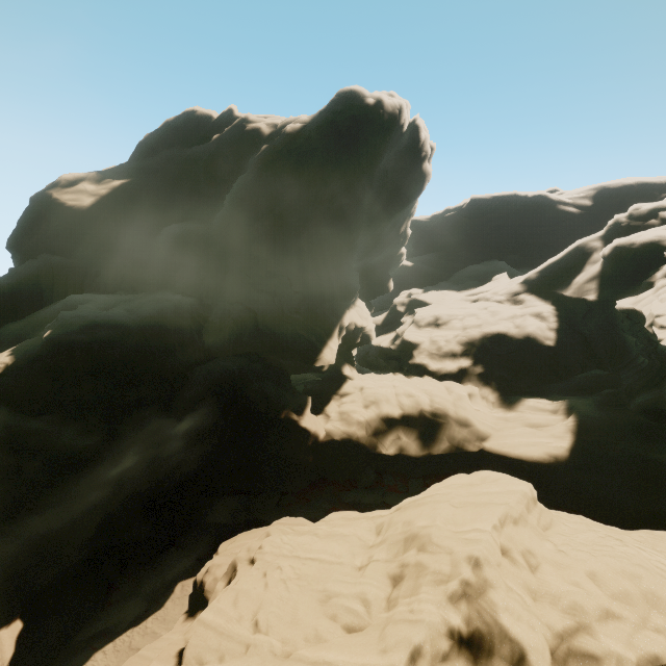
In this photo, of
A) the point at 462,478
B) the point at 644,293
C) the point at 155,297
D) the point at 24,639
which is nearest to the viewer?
the point at 462,478

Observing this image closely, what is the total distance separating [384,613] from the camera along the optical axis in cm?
843

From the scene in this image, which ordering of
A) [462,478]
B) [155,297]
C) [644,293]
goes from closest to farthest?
[462,478] < [644,293] < [155,297]

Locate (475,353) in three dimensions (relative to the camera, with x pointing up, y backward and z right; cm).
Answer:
(-187, -3077, 1312)

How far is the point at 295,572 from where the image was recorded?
33.7 ft

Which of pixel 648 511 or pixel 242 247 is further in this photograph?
pixel 242 247

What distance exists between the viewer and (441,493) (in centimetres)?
1121

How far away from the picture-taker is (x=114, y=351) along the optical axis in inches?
819

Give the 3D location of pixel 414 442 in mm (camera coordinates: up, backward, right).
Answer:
(-7990, -24234, 5945)

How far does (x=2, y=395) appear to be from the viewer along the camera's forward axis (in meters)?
18.0

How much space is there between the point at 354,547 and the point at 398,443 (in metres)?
14.1

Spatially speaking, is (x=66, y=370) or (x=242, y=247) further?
(x=242, y=247)

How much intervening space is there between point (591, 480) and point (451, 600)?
57.8ft

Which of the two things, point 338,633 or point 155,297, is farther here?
point 155,297

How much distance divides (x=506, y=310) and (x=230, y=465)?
2949cm

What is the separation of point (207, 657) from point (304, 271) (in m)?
24.2

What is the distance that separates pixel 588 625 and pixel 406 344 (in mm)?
26947

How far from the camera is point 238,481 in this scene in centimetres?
2267

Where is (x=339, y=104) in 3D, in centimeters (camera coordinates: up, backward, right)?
(2006, -2925, 59)

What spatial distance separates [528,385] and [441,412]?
28.5 ft

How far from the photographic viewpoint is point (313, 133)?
28766mm

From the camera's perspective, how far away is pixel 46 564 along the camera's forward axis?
47.1 ft

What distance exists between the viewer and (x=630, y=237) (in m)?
27.3
